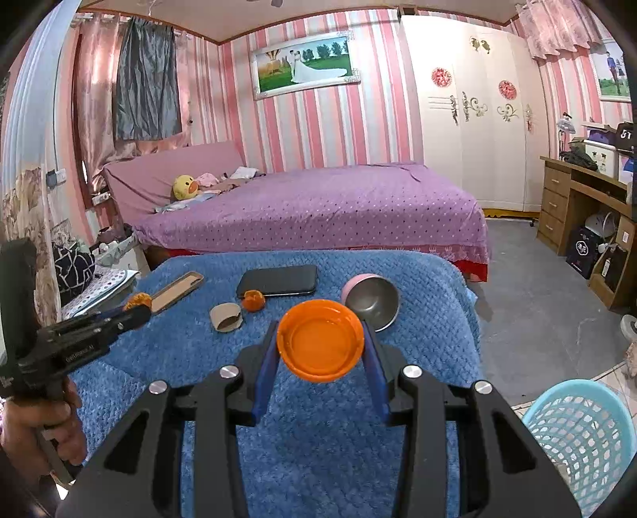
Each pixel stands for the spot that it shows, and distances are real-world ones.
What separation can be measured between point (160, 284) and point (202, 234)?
0.771m

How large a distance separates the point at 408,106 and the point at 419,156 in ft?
2.301

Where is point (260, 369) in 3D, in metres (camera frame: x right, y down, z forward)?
(-0.020, 0.037, 0.078)

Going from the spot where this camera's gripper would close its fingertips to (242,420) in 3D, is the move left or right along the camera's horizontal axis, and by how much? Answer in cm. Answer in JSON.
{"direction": "left", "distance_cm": 2.4}

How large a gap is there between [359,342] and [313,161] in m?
2.983

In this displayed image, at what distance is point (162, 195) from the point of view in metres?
1.693

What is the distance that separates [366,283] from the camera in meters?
0.319

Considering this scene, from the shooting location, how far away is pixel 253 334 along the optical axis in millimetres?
351

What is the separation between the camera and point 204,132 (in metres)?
2.328

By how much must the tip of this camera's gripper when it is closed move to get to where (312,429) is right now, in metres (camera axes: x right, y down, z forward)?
(-0.008, 0.134, 0.078)

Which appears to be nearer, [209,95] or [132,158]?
[132,158]

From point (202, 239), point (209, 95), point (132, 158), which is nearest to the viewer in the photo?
point (202, 239)

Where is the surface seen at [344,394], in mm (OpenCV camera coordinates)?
(29, 147, 244)

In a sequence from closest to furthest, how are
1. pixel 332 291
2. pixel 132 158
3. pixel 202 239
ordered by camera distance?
1. pixel 332 291
2. pixel 202 239
3. pixel 132 158

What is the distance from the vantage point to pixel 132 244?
1.269 m

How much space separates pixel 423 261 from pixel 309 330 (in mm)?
403

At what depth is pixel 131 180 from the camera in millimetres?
1386

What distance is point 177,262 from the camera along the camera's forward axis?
608 mm

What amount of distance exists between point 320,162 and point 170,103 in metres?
1.848

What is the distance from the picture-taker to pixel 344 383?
259 mm

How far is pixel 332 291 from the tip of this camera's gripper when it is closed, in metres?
0.298

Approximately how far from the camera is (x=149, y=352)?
0.320 metres

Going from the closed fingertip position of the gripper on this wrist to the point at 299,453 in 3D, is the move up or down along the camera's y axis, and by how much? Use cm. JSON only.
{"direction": "down", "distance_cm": 14.9}

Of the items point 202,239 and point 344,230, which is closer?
point 344,230

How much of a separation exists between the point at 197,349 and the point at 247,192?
1573 millimetres

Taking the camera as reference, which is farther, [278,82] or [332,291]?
[278,82]

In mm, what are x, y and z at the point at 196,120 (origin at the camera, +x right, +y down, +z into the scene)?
(-1372, -1574, 2165)
